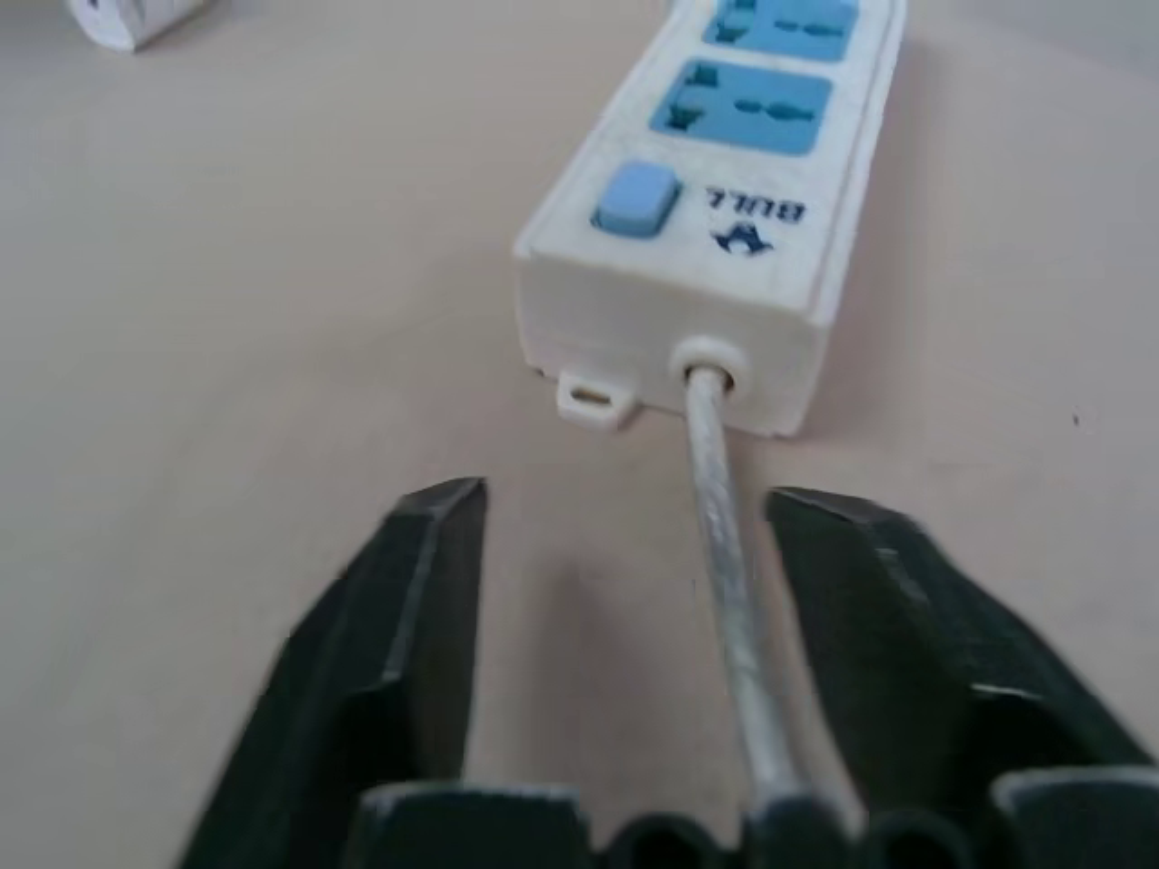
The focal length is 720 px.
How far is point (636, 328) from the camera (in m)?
0.133
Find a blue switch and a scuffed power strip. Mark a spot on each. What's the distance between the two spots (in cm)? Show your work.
Blue switch: at (638, 200), depth ≈ 12.9 cm
Scuffed power strip: at (690, 243), depth ≈ 12.7 cm
Offset in the image plane ≈ 1.2 cm
Depth offset = 12.9 − 12.7 = 0.2 cm
Straight-line distance = √(offset in the image plane² + depth offset²) = √(1.2² + 0.2²) = 1.2 cm
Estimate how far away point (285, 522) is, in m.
0.139
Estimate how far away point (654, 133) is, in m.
0.148
